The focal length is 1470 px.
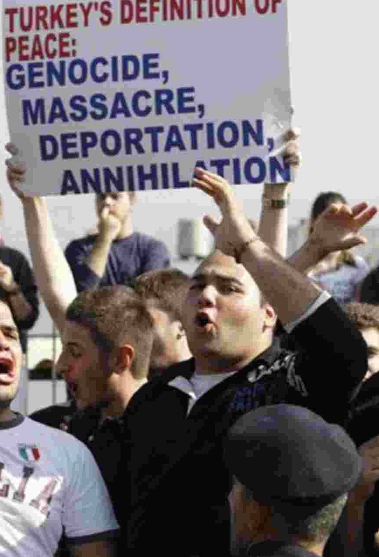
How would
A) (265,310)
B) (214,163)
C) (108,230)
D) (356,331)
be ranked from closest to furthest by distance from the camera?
(356,331)
(265,310)
(214,163)
(108,230)

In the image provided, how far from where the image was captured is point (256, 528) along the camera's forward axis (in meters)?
3.11

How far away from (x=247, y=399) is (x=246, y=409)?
0.05 meters

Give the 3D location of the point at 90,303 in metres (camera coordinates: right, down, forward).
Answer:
(-0.36, 0.09, 5.33)

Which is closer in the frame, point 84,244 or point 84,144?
point 84,144

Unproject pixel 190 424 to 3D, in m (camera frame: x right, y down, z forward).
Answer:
(0.00, 0.44, 4.45)

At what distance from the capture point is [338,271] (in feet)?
28.2

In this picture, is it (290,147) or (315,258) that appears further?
(290,147)

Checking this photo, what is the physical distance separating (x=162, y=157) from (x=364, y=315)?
1155 millimetres

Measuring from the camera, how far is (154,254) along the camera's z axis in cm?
832

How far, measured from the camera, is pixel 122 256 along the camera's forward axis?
27.2 feet

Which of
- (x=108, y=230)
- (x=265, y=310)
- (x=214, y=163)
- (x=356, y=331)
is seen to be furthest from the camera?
(x=108, y=230)

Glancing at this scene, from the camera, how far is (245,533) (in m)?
3.13

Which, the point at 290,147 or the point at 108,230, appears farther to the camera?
the point at 108,230

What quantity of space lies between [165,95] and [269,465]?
289 centimetres

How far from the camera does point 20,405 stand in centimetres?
642

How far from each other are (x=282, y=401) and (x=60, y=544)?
0.86 m

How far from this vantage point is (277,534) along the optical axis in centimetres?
308

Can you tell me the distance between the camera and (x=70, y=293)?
20.6 feet

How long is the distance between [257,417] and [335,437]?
18cm

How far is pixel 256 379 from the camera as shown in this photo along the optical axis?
4.42 meters

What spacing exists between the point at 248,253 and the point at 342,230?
0.32 meters

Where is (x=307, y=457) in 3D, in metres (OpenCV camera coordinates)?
(0.25, 0.38, 3.09)
